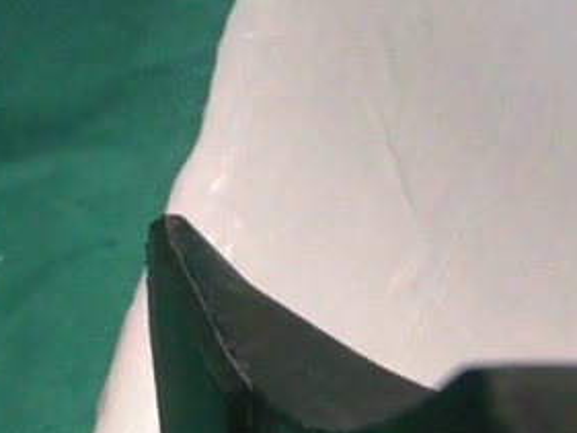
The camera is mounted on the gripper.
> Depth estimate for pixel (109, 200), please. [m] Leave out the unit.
0.19
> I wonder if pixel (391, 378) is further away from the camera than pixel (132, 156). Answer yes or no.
no
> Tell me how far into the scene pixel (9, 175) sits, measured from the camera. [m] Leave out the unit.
0.16
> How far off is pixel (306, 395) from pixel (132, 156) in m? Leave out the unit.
0.11
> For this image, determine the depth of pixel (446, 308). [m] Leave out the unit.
0.17
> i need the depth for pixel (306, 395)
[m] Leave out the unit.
0.08
